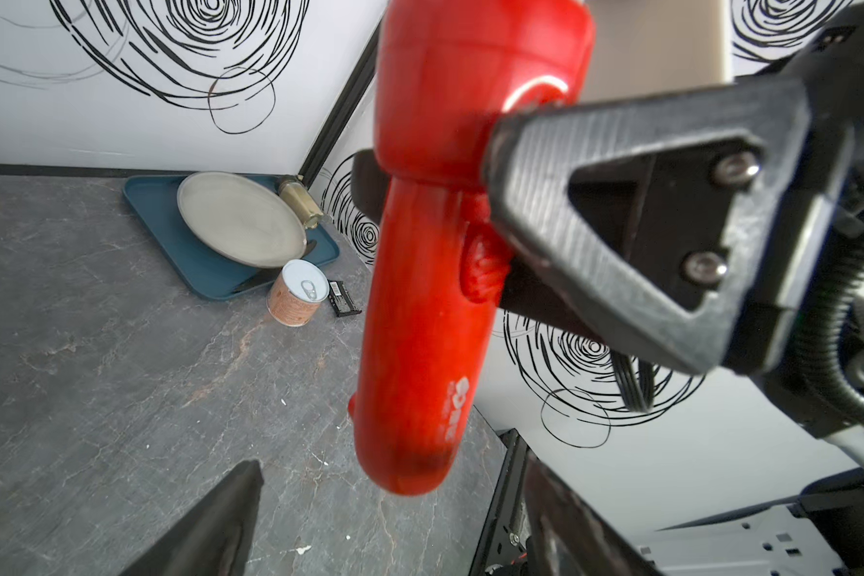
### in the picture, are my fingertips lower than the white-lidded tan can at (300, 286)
yes

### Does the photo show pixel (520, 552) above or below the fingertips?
below

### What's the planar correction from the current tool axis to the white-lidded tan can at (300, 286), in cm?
left 13.5; down 12.7

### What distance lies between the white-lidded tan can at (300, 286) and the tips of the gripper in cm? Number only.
40.7

